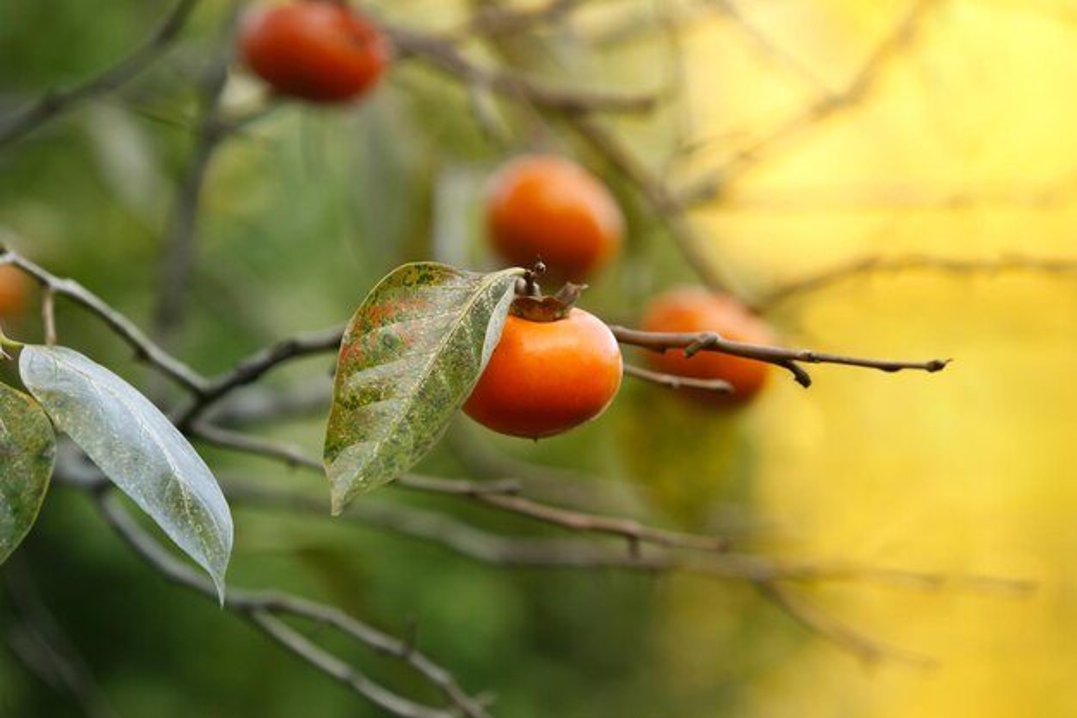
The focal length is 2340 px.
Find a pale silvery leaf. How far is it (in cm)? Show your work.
Pixel: (135, 450)
Edges: (35, 346), (231, 551)
Size in pixels = √((231 - 35)² + (551 - 346)²) = 284 px
Actual size ≈ 9.0 cm
Depth = focal length · actual size / size in pixels = 2340 · 9.0 / 284 = 74.2 cm
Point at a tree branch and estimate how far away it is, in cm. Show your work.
Pixel: (761, 353)
Edges: (613, 333), (940, 371)
Size in pixels = √((940 - 613)² + (371 - 333)²) = 329 px
Actual size ≈ 11.2 cm
Depth = focal length · actual size / size in pixels = 2340 · 11.2 / 329 = 79.7 cm
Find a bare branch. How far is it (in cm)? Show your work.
Pixel: (191, 193)
Edges: (160, 341), (233, 4)
Size in pixels = √((233 - 160)² + (341 - 4)²) = 345 px
Actual size ≈ 19.8 cm
Depth = focal length · actual size / size in pixels = 2340 · 19.8 / 345 = 134.3 cm
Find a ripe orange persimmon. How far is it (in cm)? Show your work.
Pixel: (547, 376)
Edges: (468, 415), (616, 341)
Size in pixels = √((616 - 468)² + (415 - 341)²) = 165 px
Actual size ≈ 5.7 cm
Depth = focal length · actual size / size in pixels = 2340 · 5.7 / 165 = 80.8 cm
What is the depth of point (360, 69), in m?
1.319
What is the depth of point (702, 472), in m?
1.413
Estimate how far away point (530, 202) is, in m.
1.322
